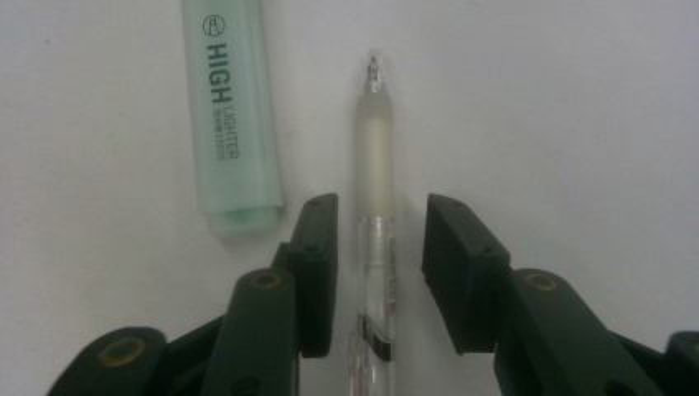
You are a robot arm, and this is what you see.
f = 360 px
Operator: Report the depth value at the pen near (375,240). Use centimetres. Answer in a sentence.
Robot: From where the picture was taken, the pen near (375,240) is about 10.9 centimetres away.
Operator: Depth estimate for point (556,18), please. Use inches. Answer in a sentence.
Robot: Point (556,18) appears at a camera distance of 4.7 inches.
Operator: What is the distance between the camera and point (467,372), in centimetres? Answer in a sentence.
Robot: Point (467,372) has a depth from the camera of 11.3 centimetres.
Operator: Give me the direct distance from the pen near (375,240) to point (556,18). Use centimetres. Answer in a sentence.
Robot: In the real scene, the pen near (375,240) and point (556,18) are separated by 9.7 centimetres, point to point.
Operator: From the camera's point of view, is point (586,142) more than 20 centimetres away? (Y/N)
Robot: N.
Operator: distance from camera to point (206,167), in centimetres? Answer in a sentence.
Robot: The z-distance from the camera to point (206,167) is 10.5 centimetres.
